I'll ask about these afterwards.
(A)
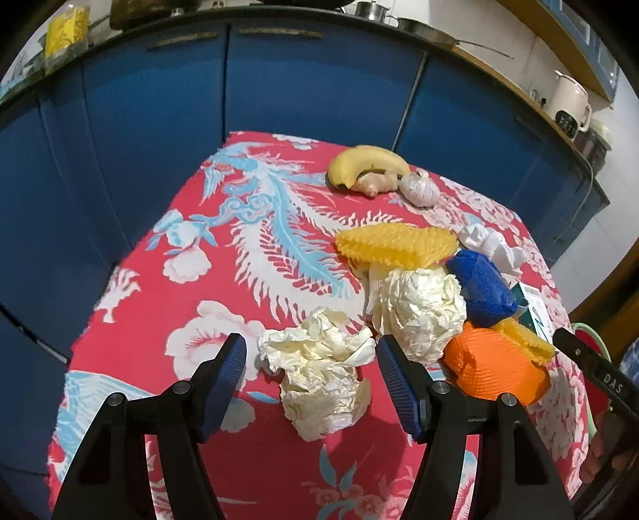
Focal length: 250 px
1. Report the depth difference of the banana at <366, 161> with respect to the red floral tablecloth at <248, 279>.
11.2 centimetres
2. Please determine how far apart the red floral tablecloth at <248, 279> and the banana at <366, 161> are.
21.9 centimetres
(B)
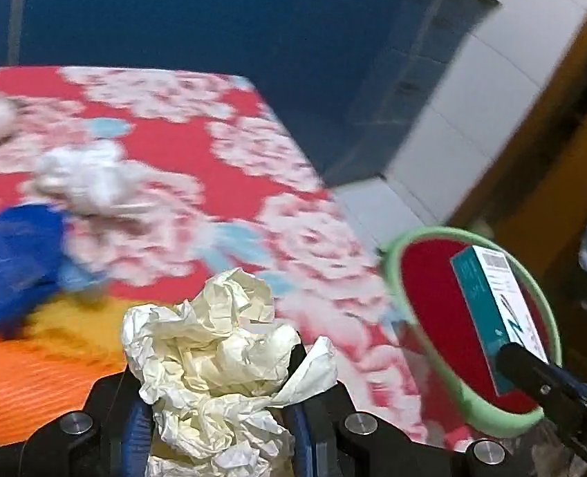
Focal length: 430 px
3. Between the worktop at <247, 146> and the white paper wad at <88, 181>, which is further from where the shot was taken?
The worktop
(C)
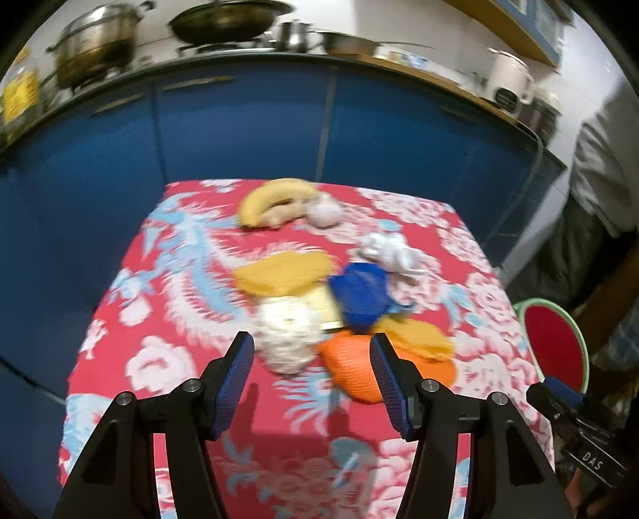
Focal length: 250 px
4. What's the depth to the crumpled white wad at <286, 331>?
17.0 centimetres
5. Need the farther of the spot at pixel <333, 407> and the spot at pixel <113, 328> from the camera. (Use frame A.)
The spot at pixel <113, 328>
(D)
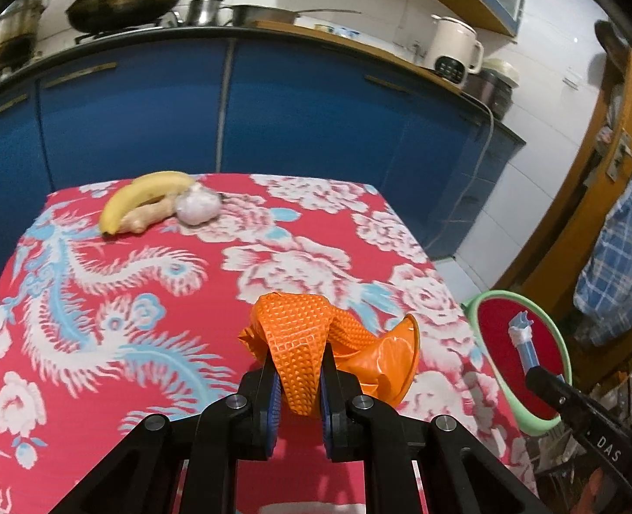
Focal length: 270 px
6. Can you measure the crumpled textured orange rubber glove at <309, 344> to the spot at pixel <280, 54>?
52.8 centimetres
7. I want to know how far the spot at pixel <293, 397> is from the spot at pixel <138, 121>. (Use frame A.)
60.9 centimetres
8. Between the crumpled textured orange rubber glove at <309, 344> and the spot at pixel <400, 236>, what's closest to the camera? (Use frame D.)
The crumpled textured orange rubber glove at <309, 344>
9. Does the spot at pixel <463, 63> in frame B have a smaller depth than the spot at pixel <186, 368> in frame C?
No
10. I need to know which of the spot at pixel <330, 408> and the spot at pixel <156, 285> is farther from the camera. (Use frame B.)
The spot at pixel <156, 285>
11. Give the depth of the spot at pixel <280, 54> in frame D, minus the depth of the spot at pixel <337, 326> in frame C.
19.3 centimetres
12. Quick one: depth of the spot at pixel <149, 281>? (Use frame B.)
25.0 centimetres
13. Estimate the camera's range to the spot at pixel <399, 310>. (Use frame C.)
21.7 centimetres
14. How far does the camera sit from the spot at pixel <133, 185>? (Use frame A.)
47.0 centimetres
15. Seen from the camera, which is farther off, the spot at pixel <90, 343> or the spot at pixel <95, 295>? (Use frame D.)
The spot at pixel <95, 295>
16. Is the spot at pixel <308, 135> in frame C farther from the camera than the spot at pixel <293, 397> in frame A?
Yes
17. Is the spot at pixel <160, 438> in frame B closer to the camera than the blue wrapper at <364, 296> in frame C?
Yes
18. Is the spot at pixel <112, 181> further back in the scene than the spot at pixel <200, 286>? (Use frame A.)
Yes
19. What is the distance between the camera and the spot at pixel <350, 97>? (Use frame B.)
103.3 centimetres
